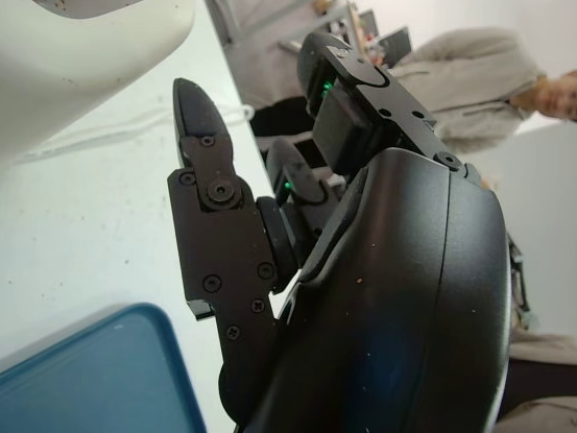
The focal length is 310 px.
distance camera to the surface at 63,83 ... 3.2 in.
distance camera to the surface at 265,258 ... 3.1 in.
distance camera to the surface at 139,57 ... 4.1 in.
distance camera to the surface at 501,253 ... 2.7 in.
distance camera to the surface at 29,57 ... 2.8 in.
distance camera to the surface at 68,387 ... 7.9 in.
